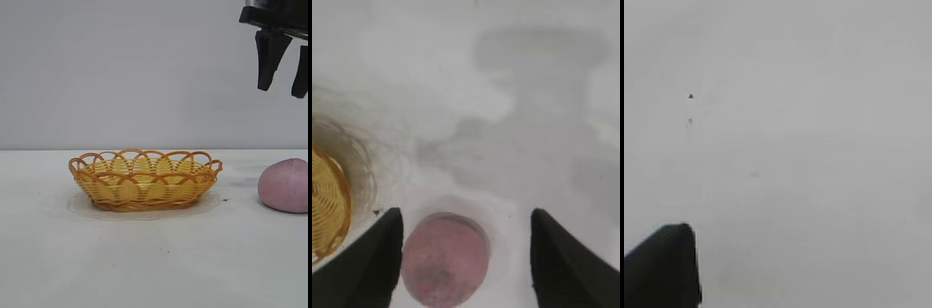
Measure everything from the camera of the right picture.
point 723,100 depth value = 434 millimeters
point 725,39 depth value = 462 millimeters
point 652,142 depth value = 423 millimeters
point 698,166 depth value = 409 millimeters
